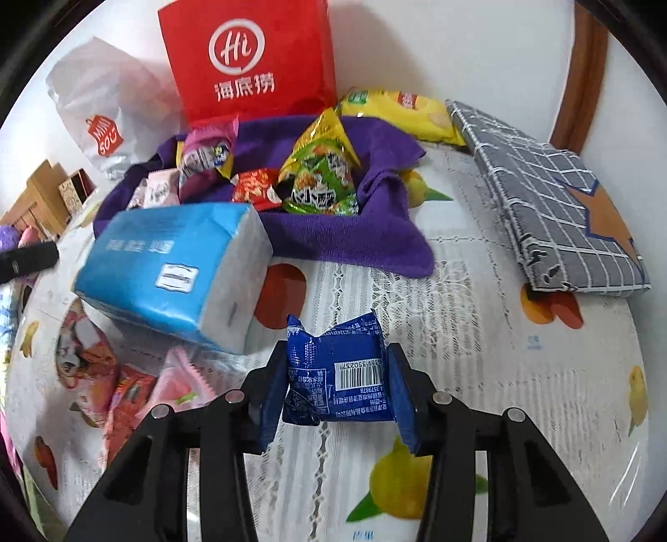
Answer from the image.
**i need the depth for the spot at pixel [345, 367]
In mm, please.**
Estimated at 103 mm.

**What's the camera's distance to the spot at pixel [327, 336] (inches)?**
Roughly 4.4 in.

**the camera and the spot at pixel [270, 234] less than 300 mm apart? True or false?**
true

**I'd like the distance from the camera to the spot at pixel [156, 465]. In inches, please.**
The depth is 1.6 in.

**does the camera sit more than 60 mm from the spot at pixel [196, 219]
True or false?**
true

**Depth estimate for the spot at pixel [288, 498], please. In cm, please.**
About 10.3 cm from the camera.

